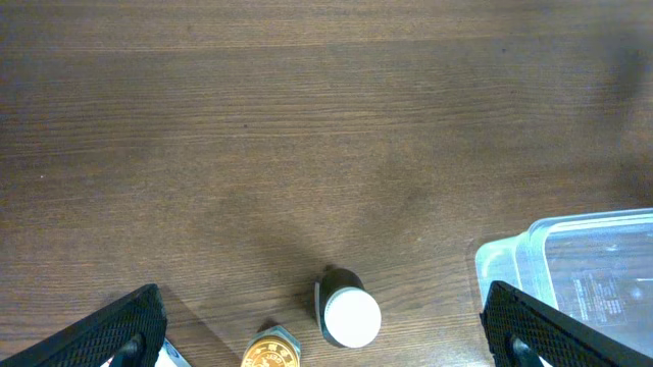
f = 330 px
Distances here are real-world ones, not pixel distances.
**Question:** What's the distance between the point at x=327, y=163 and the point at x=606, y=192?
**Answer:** Best guess: 28.6cm.

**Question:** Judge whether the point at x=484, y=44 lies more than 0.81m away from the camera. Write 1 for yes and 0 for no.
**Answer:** 0

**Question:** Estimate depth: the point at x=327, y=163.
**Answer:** Depth: 32.0cm.

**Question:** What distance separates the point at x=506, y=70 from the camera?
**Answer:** Roughly 36.5cm from the viewpoint.

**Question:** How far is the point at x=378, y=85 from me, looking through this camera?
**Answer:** Looks like 34.8cm.

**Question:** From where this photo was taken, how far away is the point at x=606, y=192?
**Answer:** 33.3cm.

